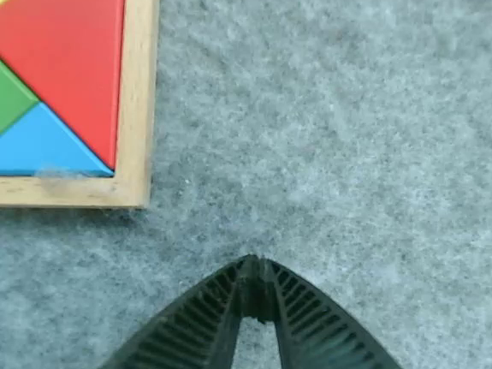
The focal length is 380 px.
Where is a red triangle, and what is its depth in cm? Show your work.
Location: (60, 32)
Edges: (15, 72), (119, 77)
Size in pixels = √((119 - 15)² + (77 - 72)²) = 104 px
Actual size ≈ 3.3 cm
Depth = focal length × actual size / size in pixels = 380 × 3.3 / 104 = 12.1 cm
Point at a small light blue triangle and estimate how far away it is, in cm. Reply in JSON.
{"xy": [38, 145], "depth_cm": 12.4}
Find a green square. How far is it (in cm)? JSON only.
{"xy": [18, 98], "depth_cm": 12.5}
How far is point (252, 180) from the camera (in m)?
0.137
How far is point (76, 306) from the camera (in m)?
0.126
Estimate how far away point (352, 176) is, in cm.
14.1
